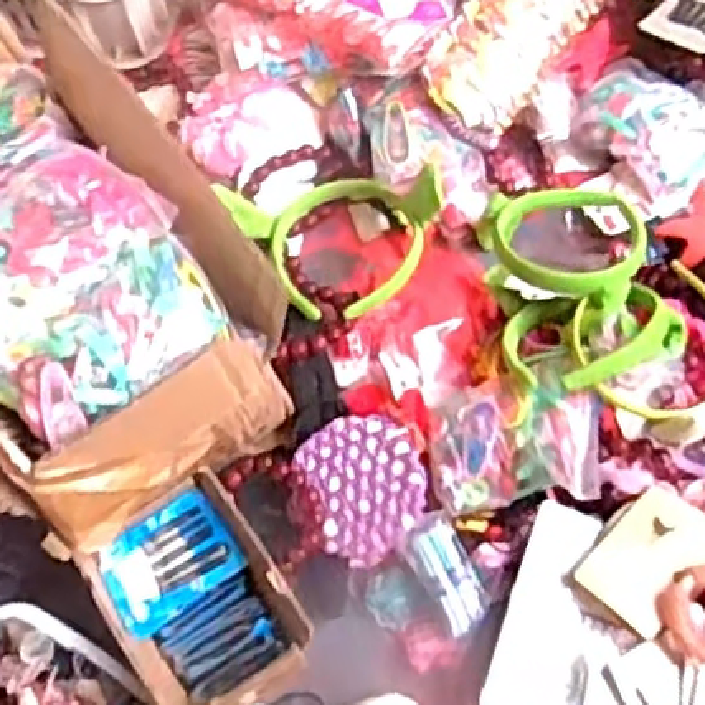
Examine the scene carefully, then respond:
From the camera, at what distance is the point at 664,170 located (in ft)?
2.719

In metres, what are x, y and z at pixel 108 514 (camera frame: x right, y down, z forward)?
(-0.141, 0.092, 0.595)

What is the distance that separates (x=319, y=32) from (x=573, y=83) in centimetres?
24.4

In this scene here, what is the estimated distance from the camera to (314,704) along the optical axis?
2.458 ft

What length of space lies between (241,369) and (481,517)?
0.243 meters

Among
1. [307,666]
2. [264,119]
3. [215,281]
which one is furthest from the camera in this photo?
[264,119]

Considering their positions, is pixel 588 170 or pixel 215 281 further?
pixel 588 170

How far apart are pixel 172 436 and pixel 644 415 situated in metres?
0.331

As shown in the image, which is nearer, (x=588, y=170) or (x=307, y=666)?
(x=307, y=666)

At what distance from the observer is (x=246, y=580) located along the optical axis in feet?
2.266

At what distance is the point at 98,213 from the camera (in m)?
0.581

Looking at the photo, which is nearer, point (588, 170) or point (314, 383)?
point (314, 383)

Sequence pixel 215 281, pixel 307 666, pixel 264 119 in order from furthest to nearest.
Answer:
1. pixel 264 119
2. pixel 307 666
3. pixel 215 281

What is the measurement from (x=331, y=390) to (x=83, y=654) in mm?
256

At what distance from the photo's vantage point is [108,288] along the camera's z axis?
0.581 m

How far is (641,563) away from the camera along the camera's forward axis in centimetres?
69.5

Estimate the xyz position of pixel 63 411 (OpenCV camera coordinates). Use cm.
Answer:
(-15.7, 3.1, 55.5)

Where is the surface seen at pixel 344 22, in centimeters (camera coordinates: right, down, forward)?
(-0.7, -26.6, 78.4)

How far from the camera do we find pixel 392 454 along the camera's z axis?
733 mm

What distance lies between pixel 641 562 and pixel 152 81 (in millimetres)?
572

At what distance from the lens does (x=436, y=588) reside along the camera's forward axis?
72.5 centimetres

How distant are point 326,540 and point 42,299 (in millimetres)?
280

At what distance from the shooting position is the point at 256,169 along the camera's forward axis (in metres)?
0.837
